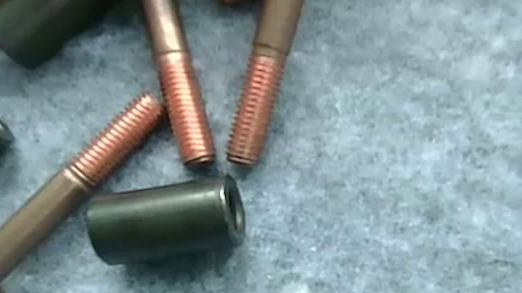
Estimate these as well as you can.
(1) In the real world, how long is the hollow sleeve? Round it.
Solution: Estimated 4 cm.
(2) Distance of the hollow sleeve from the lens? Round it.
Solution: It's 13 cm away.
